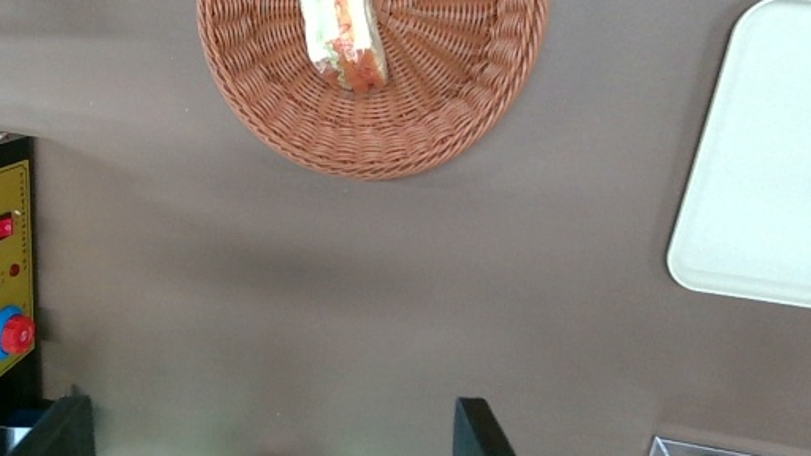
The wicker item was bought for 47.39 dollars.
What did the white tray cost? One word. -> Unknown
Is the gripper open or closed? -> The gripper is open, with its two dark fingers well apart.
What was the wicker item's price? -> 47.39 dollars
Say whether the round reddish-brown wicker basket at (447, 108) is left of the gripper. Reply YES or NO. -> NO
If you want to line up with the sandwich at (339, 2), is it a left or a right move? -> right
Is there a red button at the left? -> Yes, there is a round red button at the left edge.
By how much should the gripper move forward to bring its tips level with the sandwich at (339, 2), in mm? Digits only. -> 335
